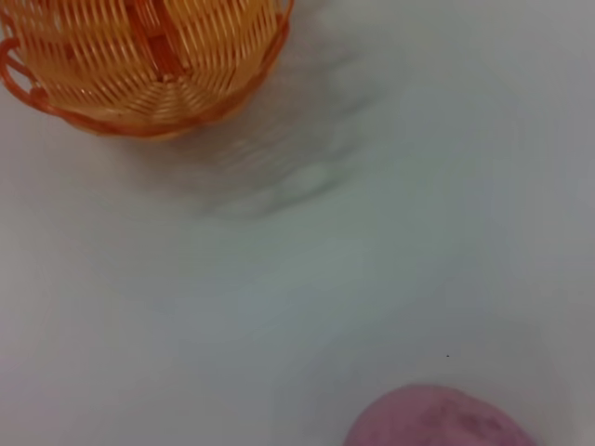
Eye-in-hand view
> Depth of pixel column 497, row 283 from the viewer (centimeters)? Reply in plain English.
Relative to the camera, pixel column 497, row 283 sits at a depth of 22.2cm.
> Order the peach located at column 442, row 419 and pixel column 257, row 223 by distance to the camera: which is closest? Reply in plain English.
Measured from the camera, the closer of the peach located at column 442, row 419 and pixel column 257, row 223 is the peach located at column 442, row 419.
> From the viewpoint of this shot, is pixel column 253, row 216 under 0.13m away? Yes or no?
no
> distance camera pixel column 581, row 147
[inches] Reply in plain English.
From the viewpoint of this photo, pixel column 581, row 147 is 9.7in away.
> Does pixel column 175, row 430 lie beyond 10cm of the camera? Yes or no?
yes
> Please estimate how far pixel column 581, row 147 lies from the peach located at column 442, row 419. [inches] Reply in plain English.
Going straight from pixel column 581, row 147 to the peach located at column 442, row 419 covers 5.6in.
